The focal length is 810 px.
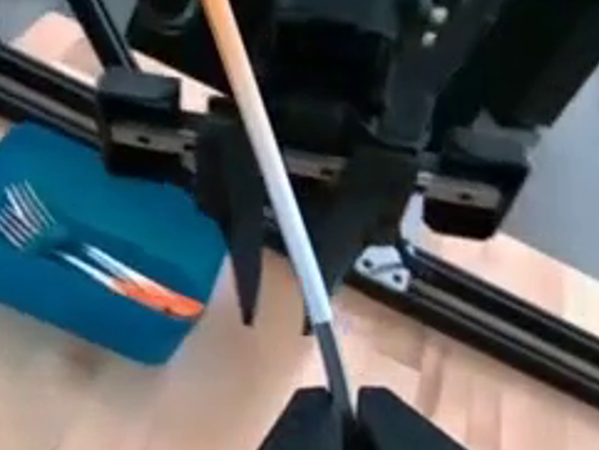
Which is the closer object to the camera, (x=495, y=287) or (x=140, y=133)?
(x=140, y=133)

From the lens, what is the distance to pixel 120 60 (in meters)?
0.68

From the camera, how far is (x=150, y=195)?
65.3cm

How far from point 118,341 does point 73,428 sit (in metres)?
0.07

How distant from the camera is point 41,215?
624mm

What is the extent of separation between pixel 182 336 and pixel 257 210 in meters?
0.25

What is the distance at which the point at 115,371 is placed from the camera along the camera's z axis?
565 mm

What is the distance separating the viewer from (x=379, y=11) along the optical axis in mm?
305

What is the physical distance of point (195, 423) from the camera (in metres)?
0.56

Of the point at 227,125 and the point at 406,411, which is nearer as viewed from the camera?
the point at 406,411

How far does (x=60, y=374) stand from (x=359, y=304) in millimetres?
282

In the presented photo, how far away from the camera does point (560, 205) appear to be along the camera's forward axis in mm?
2744

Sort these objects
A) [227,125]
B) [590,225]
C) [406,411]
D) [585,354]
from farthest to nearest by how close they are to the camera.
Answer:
[590,225]
[585,354]
[227,125]
[406,411]

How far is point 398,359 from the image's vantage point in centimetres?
69.2

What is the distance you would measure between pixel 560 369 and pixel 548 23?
2.19 metres

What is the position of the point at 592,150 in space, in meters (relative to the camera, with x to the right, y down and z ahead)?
(1.094, -0.272, 3.133)

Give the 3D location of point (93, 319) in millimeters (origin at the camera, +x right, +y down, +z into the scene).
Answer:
(-145, 66, 559)
